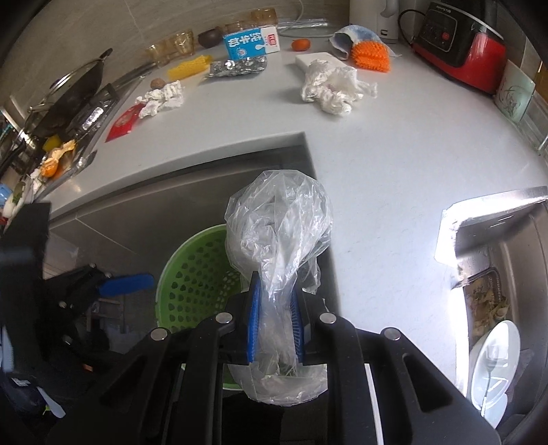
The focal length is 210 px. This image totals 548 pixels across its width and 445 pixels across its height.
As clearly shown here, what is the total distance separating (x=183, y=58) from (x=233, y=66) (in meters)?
0.340

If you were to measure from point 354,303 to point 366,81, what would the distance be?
12.03 inches

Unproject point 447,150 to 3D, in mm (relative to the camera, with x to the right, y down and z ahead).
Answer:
(198, -85, 167)

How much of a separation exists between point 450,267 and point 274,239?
0.144m

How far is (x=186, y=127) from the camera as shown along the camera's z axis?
24.5cm

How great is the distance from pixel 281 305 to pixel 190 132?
0.235m

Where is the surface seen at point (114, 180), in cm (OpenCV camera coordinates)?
(-22.3, -6.3, 23.1)

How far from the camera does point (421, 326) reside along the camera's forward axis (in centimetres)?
11.0

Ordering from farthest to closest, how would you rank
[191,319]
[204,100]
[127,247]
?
[127,247]
[191,319]
[204,100]

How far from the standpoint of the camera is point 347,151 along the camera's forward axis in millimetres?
183

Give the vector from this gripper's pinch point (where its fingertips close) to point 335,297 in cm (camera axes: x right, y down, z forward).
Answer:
(4.1, 1.3, 0.4)

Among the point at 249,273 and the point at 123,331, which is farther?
the point at 123,331

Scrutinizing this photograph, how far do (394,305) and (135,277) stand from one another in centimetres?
22.4

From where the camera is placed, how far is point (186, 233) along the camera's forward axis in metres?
0.416

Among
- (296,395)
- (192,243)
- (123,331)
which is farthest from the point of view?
(123,331)

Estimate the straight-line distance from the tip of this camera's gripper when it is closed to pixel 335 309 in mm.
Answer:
46

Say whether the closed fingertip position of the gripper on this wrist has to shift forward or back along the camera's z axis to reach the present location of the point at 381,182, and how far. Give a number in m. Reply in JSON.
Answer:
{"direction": "forward", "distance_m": 0.034}

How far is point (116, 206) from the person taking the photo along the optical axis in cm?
29.8

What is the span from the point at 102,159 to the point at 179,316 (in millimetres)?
323

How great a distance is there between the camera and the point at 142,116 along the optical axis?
10.72 inches

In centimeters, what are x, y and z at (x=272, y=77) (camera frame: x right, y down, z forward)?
(0.0, -23.2, 27.3)

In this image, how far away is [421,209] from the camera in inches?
5.76

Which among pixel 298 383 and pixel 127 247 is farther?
pixel 127 247

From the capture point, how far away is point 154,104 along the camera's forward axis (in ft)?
0.926

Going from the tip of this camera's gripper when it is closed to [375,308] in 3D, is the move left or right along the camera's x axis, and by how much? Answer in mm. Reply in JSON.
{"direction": "right", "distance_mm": 69}

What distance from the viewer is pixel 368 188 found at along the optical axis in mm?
163

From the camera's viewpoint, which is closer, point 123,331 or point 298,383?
point 298,383
